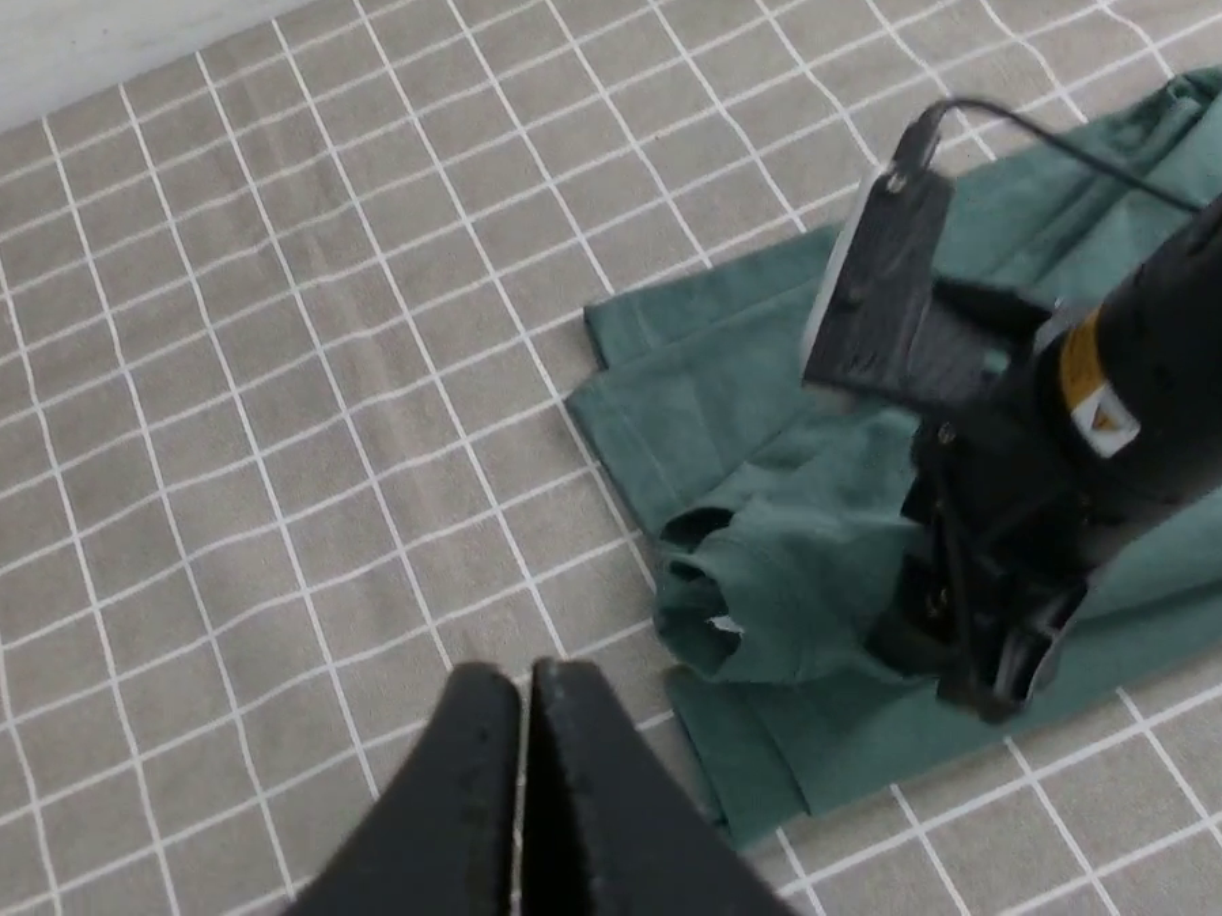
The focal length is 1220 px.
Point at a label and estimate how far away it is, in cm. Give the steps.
Position in the image: (1103, 417)
Endpoints: (1071, 331), (1116, 453)
Apparent size = sqrt((1116 - 1071)^2 + (453 - 331)^2) = 130 px
True size ≈ 3.4 cm
Distance = focal length * true size / apparent size = 1220 * 3.4 / 130 = 31.9 cm
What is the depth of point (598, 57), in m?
0.659
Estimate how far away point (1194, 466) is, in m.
0.310
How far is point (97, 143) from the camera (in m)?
0.695
